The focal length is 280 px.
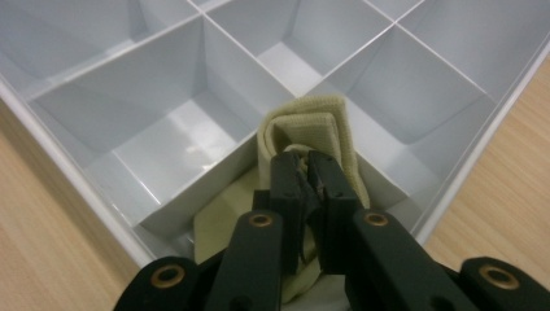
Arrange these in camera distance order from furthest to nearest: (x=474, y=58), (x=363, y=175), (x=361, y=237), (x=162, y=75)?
1. (x=474, y=58)
2. (x=162, y=75)
3. (x=363, y=175)
4. (x=361, y=237)

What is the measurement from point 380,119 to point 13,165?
212 millimetres

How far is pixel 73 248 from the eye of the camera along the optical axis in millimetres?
132

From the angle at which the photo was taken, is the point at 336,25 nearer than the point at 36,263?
No

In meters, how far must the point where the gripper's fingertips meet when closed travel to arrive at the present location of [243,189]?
0.028

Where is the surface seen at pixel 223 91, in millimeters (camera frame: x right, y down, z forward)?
(-29, -37, 163)

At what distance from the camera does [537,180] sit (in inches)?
7.85

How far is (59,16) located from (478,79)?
258mm

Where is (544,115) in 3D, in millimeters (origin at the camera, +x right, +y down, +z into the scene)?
(220, -32, 228)

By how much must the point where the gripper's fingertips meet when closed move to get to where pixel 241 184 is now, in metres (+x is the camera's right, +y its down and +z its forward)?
(-0.024, 0.007, 0.017)

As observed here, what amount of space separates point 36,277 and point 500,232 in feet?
0.832

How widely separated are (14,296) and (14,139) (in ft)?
0.256

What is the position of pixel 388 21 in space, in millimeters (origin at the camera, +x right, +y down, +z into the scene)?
(62, -73, 153)

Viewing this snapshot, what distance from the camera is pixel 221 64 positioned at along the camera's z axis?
0.145m

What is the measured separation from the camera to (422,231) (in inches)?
2.82

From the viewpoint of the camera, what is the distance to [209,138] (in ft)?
0.540

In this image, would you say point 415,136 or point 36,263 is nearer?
point 36,263

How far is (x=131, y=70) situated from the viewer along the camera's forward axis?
0.401 feet

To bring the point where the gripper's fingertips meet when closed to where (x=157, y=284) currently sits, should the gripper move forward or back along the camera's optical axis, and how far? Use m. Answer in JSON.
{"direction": "back", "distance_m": 0.061}

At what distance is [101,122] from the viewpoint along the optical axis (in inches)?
5.21

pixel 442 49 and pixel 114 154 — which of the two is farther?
pixel 442 49

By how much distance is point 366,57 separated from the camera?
0.158m

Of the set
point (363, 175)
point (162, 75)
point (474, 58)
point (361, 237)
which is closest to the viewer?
point (361, 237)

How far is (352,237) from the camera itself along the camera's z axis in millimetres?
67

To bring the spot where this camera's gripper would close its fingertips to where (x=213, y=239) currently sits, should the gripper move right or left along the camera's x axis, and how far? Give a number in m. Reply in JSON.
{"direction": "left", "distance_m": 0.032}

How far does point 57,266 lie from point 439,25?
0.270 m

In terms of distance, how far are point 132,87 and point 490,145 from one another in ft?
0.781
